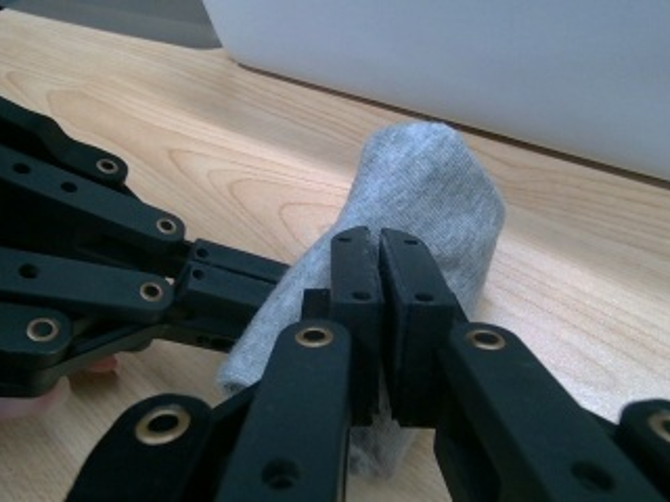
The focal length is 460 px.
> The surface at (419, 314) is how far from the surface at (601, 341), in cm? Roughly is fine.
around 9 cm
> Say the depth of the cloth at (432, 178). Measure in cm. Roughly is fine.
around 9 cm
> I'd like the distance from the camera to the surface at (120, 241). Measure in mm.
around 115 mm
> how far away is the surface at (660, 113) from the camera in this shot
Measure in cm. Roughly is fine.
around 14 cm
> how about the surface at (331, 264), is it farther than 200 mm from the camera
no
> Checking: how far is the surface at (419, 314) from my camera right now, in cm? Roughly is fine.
around 7 cm
